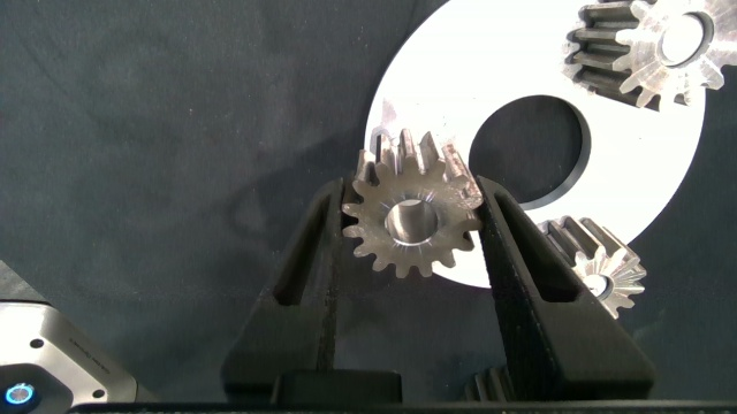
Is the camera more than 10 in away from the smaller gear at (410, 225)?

nope

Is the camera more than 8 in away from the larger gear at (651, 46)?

nope

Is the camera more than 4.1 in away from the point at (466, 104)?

yep

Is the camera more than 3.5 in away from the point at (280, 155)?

yep

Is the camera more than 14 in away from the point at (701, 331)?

nope

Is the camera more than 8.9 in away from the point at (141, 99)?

nope

